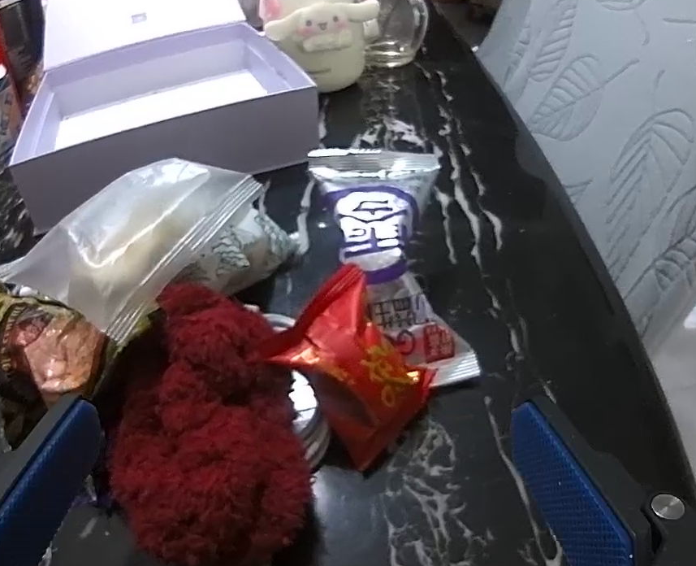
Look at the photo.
1. What's the camera's distance to the spot at 341,59 (millimetres)? No need to be exact.
416
2. Is the spot at 114,382 in front of the spot at 170,198, as seen from the camera?
yes
3. Tell me the distance between the spot at 114,382 and the spot at 383,492. In millimetres, please. No need to be exact.
111
4. depth of the spot at 383,492
In millimetres, please. No need to be exact.
185
5. Need the closer of the spot at 619,500 and the spot at 386,278 to the camera.
spot at 619,500
